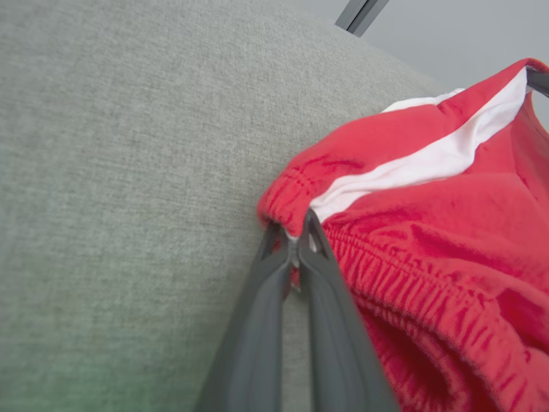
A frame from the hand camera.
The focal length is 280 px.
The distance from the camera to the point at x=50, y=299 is 7.8 centimetres.
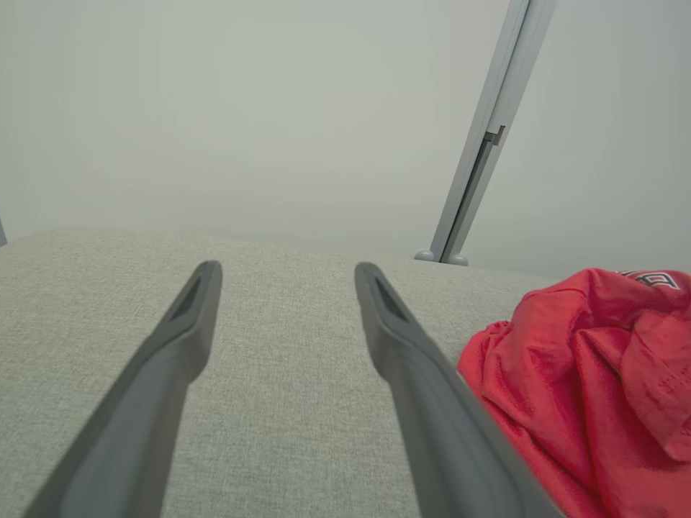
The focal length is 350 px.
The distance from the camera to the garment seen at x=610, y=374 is 21.3 centimetres.
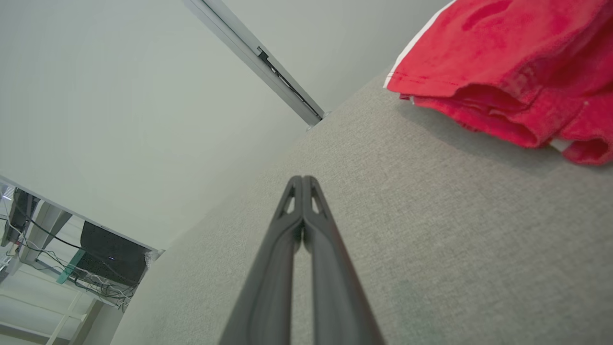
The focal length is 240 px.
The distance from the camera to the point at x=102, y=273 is 152.5 centimetres.
